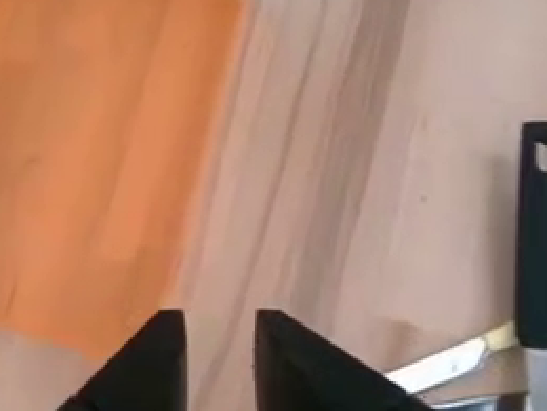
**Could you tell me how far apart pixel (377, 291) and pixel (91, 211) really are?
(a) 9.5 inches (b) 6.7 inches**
b

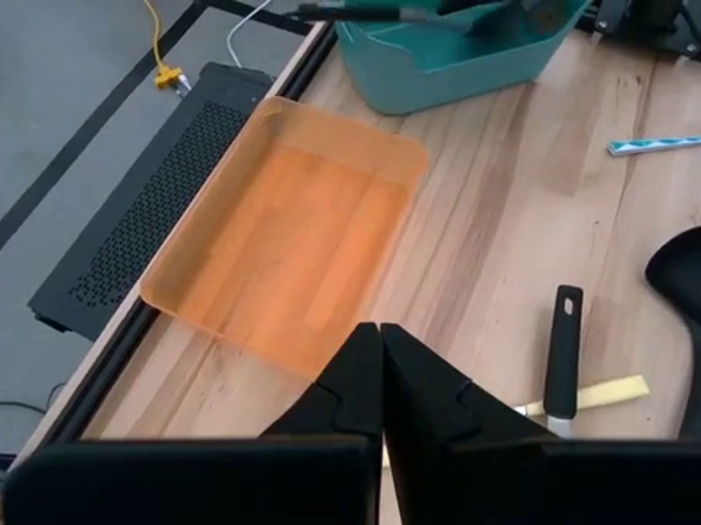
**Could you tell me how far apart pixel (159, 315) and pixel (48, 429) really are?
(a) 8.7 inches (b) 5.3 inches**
b

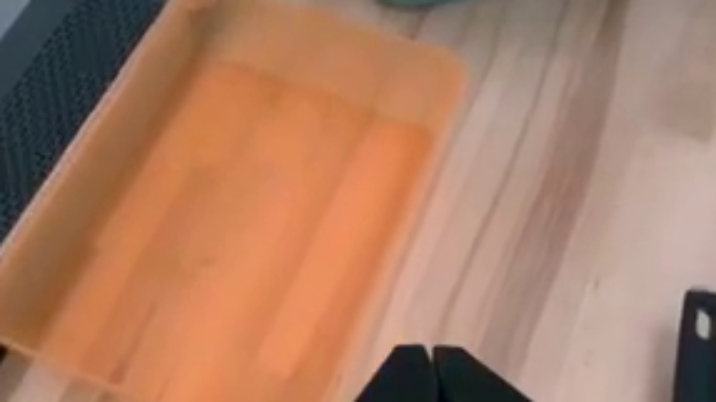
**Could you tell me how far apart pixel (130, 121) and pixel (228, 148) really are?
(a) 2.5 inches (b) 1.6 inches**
a

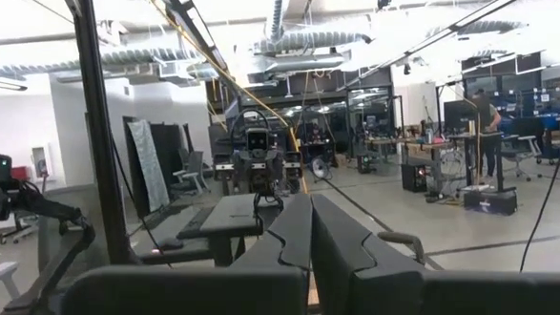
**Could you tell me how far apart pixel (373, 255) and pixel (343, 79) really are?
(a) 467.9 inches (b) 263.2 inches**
b

